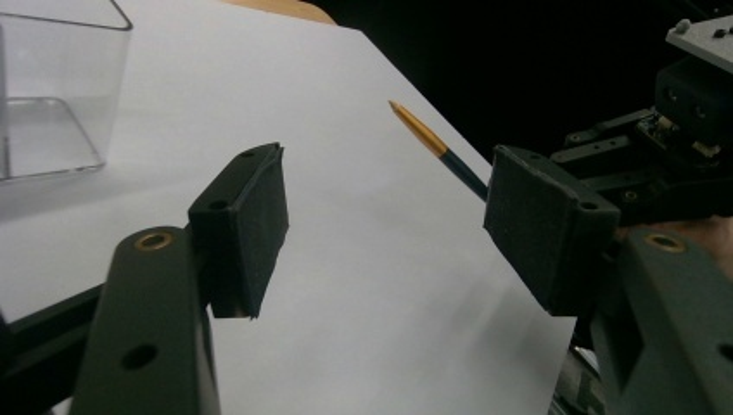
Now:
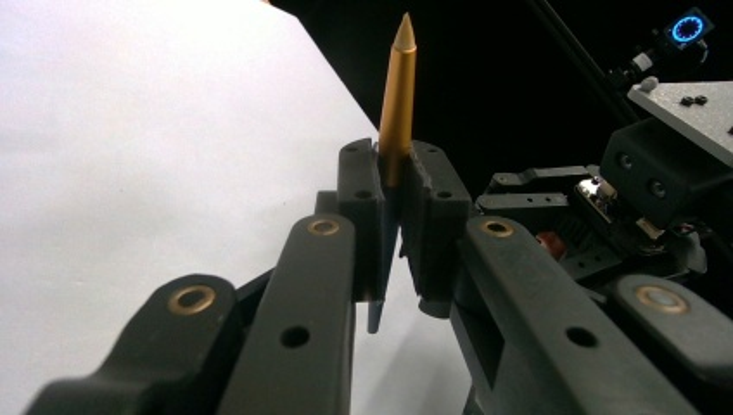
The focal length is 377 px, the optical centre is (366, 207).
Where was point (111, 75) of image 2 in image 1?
[230, 114]
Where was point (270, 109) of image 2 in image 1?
[349, 120]
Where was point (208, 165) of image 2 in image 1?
[308, 173]
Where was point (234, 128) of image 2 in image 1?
[323, 141]
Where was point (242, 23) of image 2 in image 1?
[316, 48]
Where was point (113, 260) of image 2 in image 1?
hidden
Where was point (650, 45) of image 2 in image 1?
out of view
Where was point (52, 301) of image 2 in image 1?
hidden
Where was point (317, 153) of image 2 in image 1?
[394, 151]
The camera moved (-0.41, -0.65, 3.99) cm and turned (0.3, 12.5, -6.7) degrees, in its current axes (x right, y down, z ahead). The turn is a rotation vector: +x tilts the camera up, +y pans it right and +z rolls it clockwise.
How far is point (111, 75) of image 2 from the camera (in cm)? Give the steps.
In image 1: (230, 114)
Lens distortion: small
With the camera's turn undone = (230, 114) rotated by (-0.3, -12.5, 6.7) degrees = (142, 84)
Disparity in x = 142 - 111 = 31 px
Pixels from centre = 142 - 366 = -224 px
Depth = (focal length × move right - pixels from centre × move ahead) / disparity = (377 × (-0.41) - (-224) × 3.99) / 31 = (-154.57 - (-893.76)) / 31 = 739.19 / 31 = 23.8 cm
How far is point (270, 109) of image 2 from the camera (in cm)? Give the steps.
In image 1: (349, 120)
Lens distortion: small
With the camera's turn undone = (349, 120) rotated by (-0.3, -12.5, 6.7) degrees = (275, 113)
Disparity in x = 275 - 270 = 5 px, too small to triangulate
Estimated depth ≈ 34.8 cm
